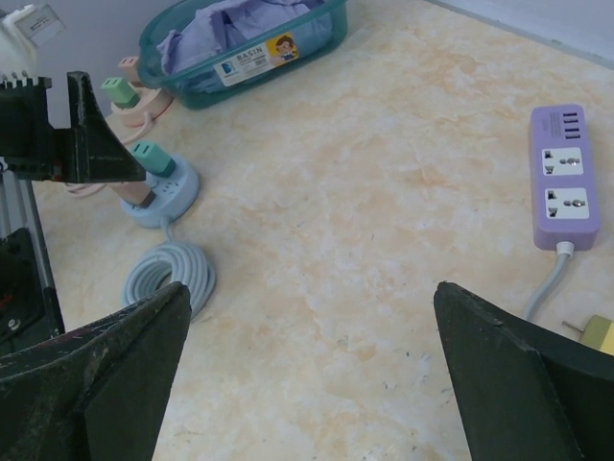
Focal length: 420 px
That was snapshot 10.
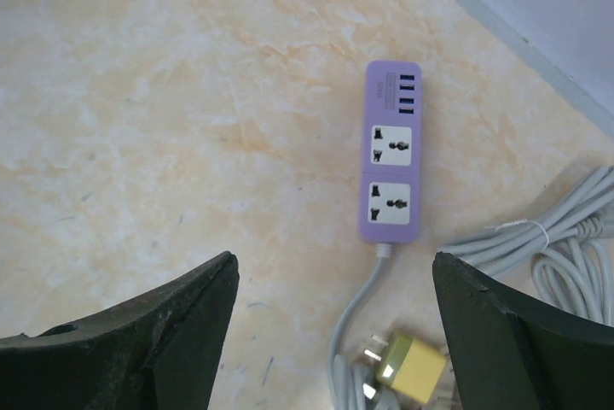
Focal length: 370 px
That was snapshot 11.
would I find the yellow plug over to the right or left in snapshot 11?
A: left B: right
B
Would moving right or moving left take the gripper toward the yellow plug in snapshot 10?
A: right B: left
A
